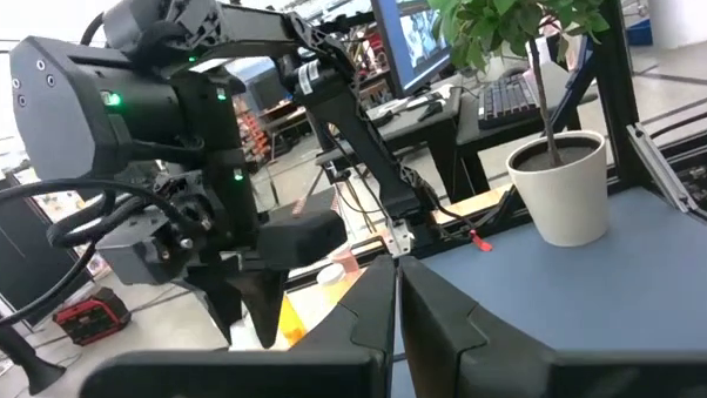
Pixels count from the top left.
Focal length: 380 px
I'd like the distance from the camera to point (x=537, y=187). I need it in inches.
21 inches.
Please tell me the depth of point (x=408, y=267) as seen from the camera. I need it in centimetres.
10 centimetres.
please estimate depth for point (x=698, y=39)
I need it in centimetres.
351 centimetres.
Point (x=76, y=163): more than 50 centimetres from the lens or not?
No.
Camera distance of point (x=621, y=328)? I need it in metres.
0.40 metres.
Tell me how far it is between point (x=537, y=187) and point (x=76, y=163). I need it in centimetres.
51 centimetres.
